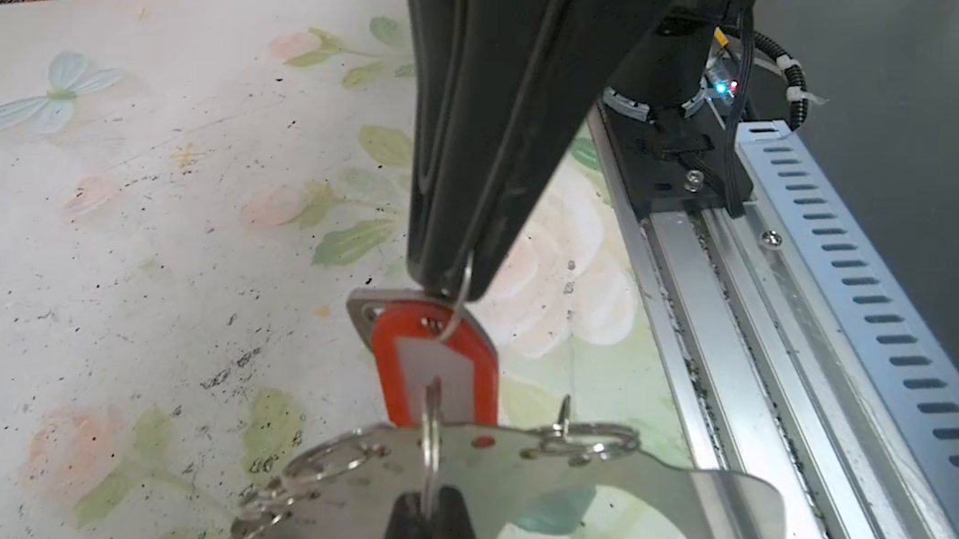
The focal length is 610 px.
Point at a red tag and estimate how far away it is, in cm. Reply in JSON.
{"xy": [413, 358], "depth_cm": 10.0}
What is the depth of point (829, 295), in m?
0.312
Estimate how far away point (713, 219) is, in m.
0.356
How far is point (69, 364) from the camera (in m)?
0.320
